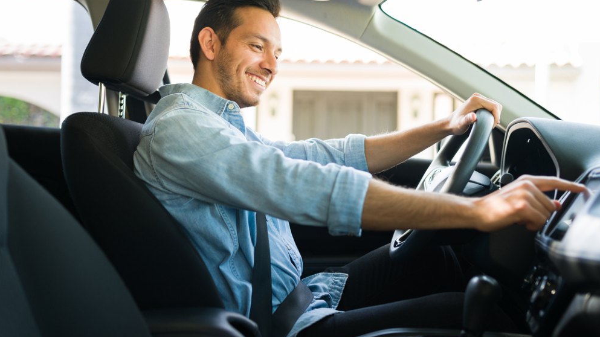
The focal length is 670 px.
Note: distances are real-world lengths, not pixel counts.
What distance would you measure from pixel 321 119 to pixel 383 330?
22.8ft

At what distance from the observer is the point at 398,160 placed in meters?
1.94

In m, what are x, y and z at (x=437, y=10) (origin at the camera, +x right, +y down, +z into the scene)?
(0.51, -0.59, 2.50)

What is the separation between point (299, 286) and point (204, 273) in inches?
14.8

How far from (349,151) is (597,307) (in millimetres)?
1113

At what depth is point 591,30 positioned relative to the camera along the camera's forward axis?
23.0 ft

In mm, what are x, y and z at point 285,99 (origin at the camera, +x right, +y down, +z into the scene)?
(-171, -810, 7924)

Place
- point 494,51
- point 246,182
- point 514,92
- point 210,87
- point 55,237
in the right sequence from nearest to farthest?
point 55,237 → point 246,182 → point 210,87 → point 514,92 → point 494,51

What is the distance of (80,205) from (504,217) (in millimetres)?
764

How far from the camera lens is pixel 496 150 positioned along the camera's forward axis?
237cm

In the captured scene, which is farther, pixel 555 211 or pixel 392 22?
pixel 392 22

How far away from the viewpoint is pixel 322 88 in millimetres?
7874

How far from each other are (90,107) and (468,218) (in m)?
2.56

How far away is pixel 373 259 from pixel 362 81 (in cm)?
607

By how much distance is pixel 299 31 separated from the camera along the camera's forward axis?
2.61 meters

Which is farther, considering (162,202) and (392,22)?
(392,22)

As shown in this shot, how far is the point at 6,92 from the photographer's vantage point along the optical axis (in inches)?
297

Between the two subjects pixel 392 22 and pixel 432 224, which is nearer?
pixel 432 224

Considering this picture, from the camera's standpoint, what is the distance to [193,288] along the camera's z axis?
1231mm

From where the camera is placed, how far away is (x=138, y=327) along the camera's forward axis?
3.43ft

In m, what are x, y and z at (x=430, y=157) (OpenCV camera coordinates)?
(0.53, -0.05, 2.71)

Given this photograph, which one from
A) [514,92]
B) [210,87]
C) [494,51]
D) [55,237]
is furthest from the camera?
[494,51]

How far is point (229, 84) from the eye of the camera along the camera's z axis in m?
1.68
